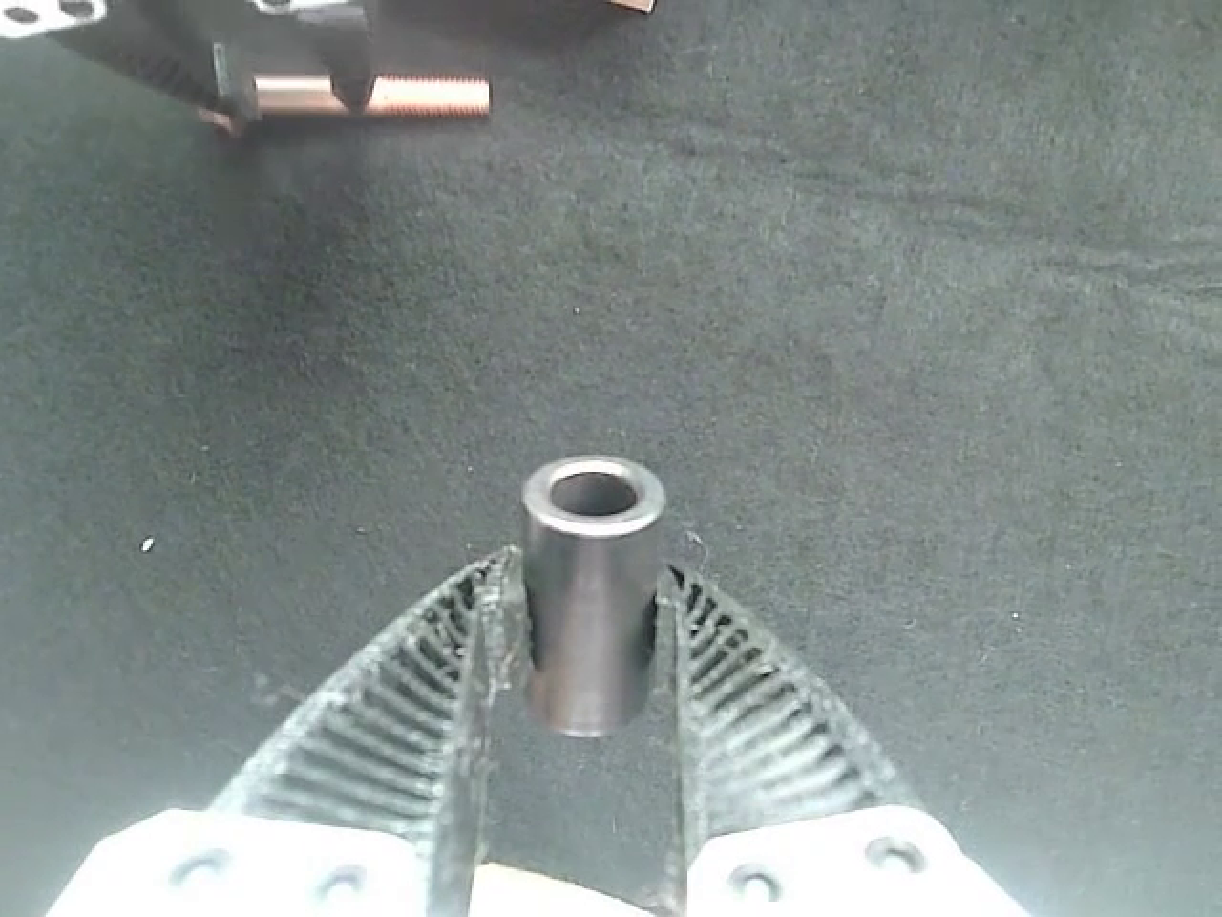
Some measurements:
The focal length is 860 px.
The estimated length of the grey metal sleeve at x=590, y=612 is 4 cm.
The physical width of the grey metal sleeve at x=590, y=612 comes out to 2 cm.
